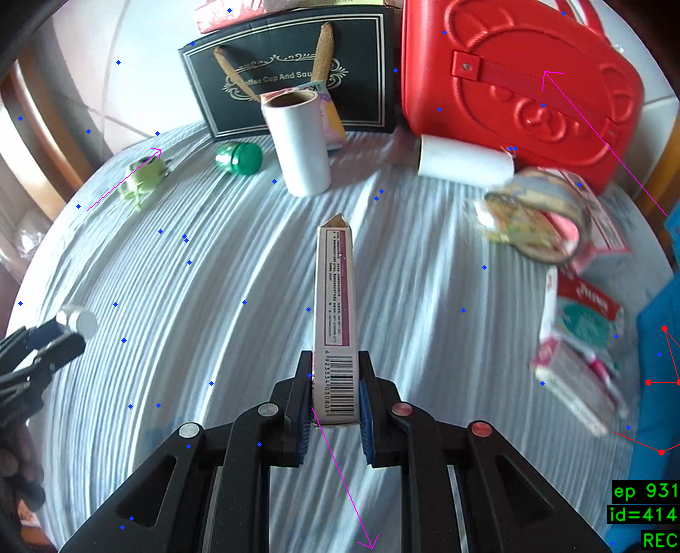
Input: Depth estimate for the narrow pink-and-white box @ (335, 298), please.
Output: Roughly 4.6 in.
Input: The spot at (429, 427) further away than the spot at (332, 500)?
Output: No.
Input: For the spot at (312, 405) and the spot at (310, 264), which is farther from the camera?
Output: The spot at (310, 264) lies farther out.
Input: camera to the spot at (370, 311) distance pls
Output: The camera is 7.3 in from the spot at (370, 311).
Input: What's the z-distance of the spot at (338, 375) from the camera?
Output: 3.9 in or so.
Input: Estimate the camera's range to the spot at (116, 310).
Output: The camera is 8.2 in from the spot at (116, 310).
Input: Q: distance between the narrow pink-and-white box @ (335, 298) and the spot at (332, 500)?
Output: Looks like 5.1 in.
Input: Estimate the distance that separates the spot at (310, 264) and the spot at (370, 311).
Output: Roughly 2.4 in in a straight line.
